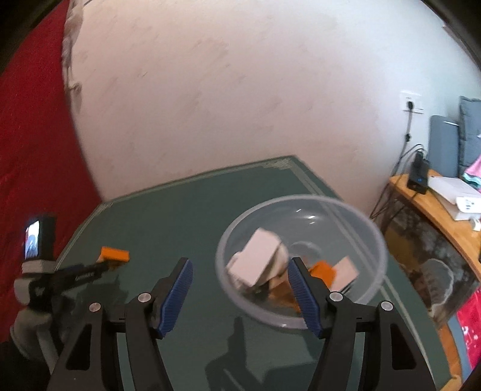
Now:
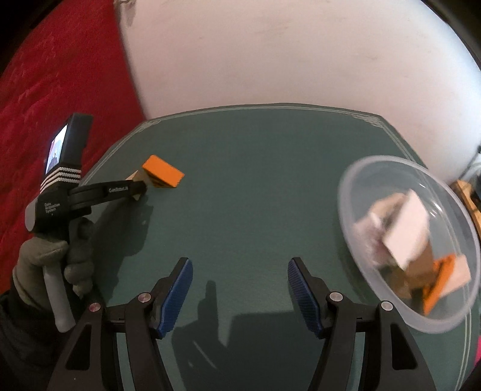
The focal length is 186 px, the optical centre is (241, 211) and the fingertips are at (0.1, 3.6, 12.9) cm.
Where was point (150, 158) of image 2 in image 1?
[103, 248]
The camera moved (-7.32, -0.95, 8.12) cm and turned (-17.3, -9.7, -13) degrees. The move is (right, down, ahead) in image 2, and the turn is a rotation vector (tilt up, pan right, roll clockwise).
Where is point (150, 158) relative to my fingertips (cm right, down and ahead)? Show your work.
Same point in image 1: (103, 248)
Lens distortion: too large to triangulate
Depth by eye: about 23.9 cm
Right of the camera: about -13.3 cm
Down from the camera: about -7.6 cm
Offset = (right, down, depth) - fingertips = (-13.3, -7.6, 23.9) - (0.1, 3.6, 12.9) = (-13.4, -11.2, 11.0) cm
Would closing now pinch that exact spot? no
